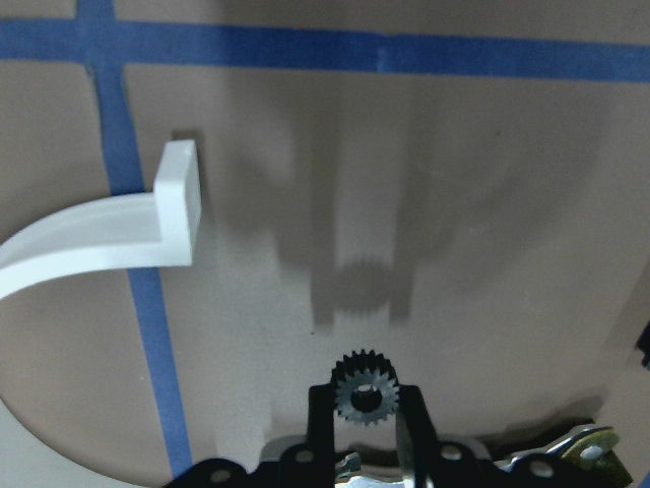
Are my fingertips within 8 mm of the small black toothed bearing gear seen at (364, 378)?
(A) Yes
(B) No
B
